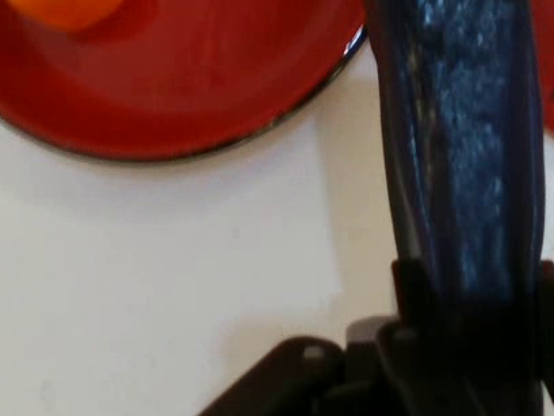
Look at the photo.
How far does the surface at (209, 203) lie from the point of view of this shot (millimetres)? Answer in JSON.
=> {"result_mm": 406}
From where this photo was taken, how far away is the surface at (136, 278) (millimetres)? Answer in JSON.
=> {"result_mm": 411}
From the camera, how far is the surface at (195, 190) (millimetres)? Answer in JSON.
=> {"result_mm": 408}
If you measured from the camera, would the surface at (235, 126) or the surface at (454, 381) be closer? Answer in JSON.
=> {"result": "surface at (454, 381)"}
